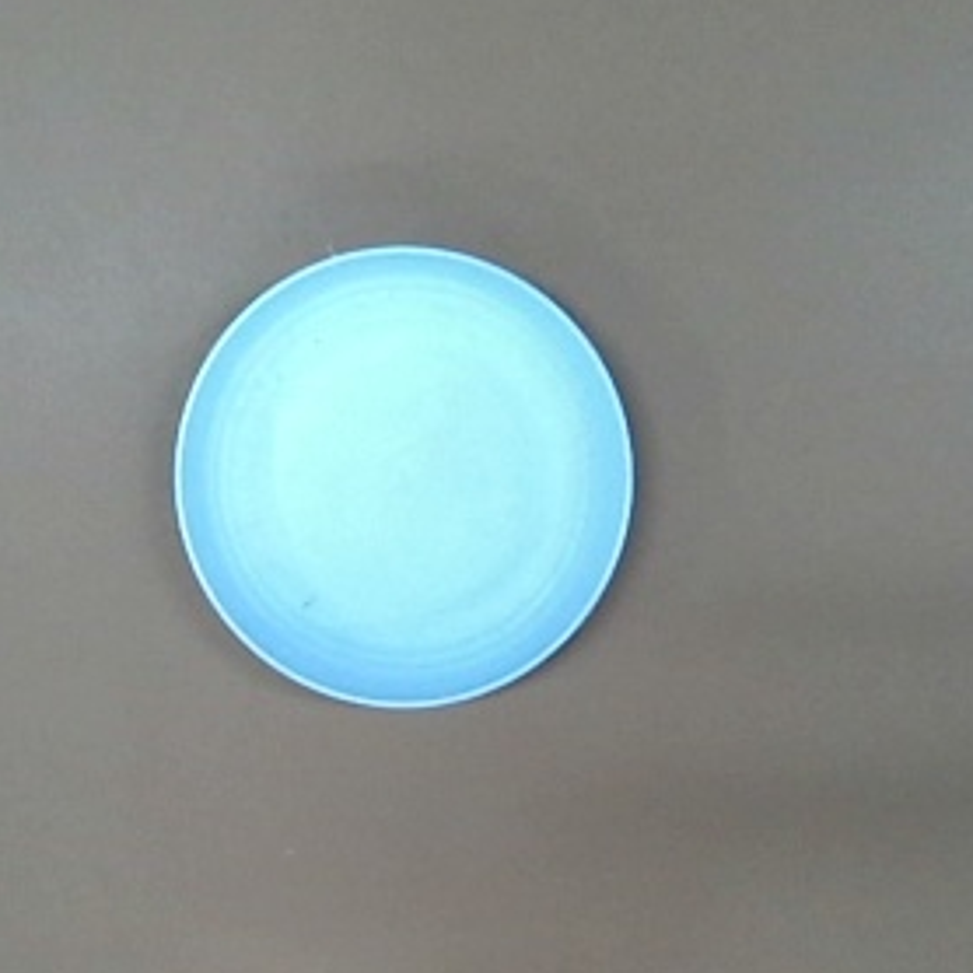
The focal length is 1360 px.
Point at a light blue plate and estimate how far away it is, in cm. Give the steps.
Location: (407, 481)
Edge pixels: (176, 477), (631, 477)
Size in the image = 631 - 176 = 455 px
Actual size: about 19.8 cm
Depth = focal length * actual size / size in the image = 1360 * 19.8 / 455 = 59.2 cm
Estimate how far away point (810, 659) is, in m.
0.615
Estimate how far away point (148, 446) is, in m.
0.608
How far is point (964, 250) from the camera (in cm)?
57.9
